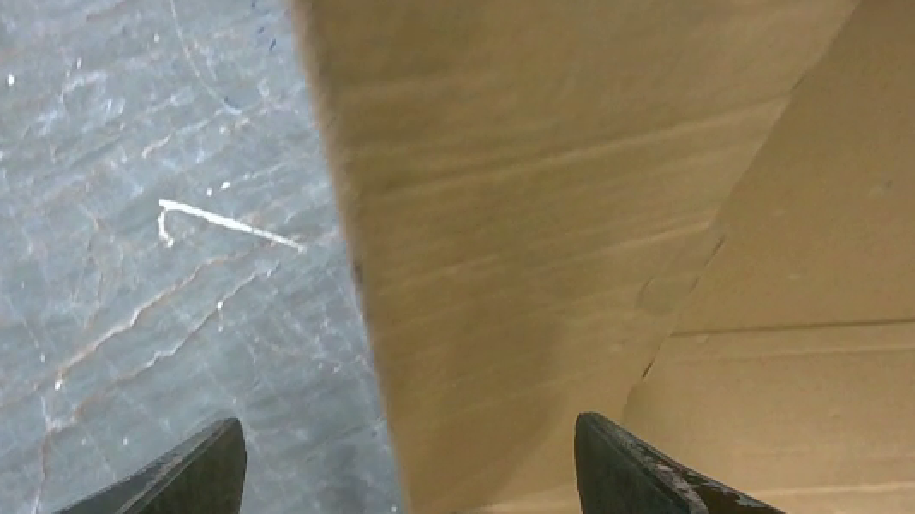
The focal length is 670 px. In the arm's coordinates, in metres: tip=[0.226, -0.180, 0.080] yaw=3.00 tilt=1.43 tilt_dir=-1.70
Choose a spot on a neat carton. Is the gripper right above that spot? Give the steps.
Neat carton: pixel (643, 179)
Where the gripper would land: (400, 434)
Error right in the image ≈ 0.035 m
Error up in the image ≈ 0.002 m
Image right, in the arm's axes = (cos(yaw), sin(yaw)) = (cos(3.00), sin(3.00)) = (-0.990, 0.141)
Image up, in the arm's axes = (-sin(yaw), cos(yaw)) = (-0.141, -0.990)
Move = error right × image right + error up × image up = 0.035 × (-0.990, 0.141) + 0.002 × (-0.141, -0.990) = (-0.035, 0.003) m
Target = tip + move = (0.226, -0.180) + (-0.035, 0.003) = (0.191, -0.177) m
Distance to move = √((-0.035)² + 0.003²) = 0.035 m
Lined up (within 0.02 m)? 0.035 ≥ 0.02, so no
